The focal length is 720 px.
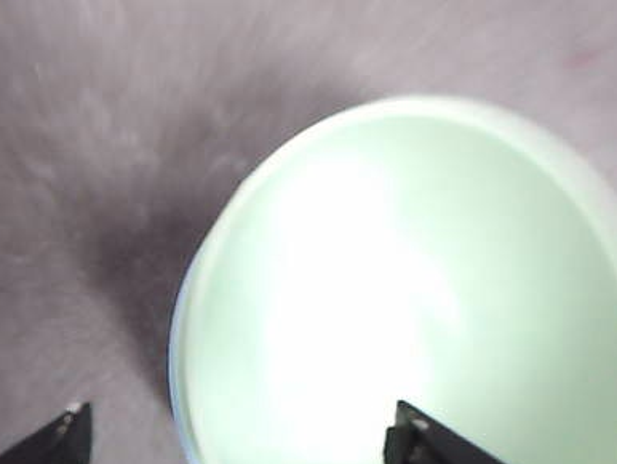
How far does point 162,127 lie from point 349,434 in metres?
0.132

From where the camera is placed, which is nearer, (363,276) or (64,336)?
(64,336)

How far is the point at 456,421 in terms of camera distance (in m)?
0.259

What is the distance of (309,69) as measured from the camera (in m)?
0.294

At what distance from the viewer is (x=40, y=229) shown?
0.251 meters

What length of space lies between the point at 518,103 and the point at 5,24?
20.8 cm

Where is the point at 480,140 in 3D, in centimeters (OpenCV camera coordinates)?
(5.4, -2.9, 23.9)

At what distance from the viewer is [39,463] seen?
0.332 ft

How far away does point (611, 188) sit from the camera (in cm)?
32.5

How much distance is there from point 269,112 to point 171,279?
76 millimetres

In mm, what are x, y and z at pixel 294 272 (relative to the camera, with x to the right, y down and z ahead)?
(-5, 15, 259)

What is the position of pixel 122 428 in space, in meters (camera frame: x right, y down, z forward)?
(-0.064, 0.068, 0.243)

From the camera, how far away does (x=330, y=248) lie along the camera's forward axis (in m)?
0.264

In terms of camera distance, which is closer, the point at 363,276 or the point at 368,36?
the point at 363,276

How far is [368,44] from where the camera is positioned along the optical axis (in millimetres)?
304

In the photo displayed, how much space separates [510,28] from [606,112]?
5.6 cm

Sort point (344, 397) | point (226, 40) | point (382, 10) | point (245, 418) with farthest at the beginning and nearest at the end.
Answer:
point (382, 10)
point (226, 40)
point (344, 397)
point (245, 418)

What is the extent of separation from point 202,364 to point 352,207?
0.084 meters

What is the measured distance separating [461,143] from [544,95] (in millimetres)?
101

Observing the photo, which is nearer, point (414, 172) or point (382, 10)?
point (414, 172)

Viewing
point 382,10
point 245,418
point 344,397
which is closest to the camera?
point 245,418

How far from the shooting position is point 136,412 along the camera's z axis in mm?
246

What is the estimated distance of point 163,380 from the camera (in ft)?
0.825
